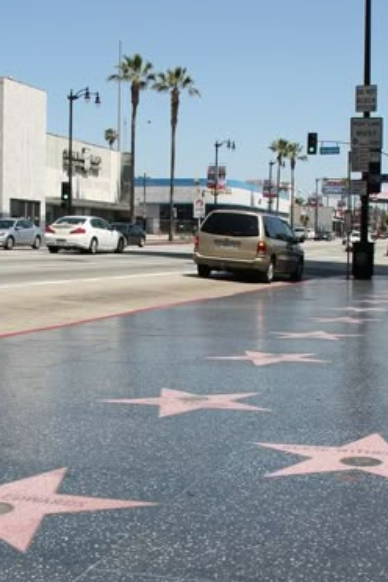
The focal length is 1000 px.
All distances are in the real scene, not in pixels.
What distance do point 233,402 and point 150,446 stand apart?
1.49 metres

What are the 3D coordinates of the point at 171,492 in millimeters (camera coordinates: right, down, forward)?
(-97, 855, 4223)

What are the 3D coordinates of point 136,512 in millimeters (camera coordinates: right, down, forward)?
(-225, 868, 3890)

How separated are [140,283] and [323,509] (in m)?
16.5

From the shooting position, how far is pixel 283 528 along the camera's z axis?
12.2 feet

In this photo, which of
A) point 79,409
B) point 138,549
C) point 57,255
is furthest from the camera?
point 57,255

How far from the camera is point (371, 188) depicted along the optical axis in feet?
84.9

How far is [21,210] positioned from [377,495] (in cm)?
7473

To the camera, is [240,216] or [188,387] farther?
[240,216]

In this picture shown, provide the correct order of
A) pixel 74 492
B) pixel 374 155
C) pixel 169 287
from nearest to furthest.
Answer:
1. pixel 74 492
2. pixel 169 287
3. pixel 374 155

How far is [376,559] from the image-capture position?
11.0 feet

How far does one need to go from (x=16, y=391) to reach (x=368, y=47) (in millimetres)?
20628

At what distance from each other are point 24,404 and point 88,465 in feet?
5.77

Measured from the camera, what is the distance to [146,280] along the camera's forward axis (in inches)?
851

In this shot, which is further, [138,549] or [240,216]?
[240,216]

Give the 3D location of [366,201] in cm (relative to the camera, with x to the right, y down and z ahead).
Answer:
(432, -224, 2533)

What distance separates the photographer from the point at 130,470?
4.62m

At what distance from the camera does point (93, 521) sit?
3772 millimetres

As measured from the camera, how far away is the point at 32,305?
568 inches

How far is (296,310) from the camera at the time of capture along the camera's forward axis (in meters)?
14.8

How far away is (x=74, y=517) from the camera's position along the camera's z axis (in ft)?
12.6

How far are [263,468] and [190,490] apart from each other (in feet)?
1.82

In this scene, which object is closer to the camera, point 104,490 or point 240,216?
point 104,490
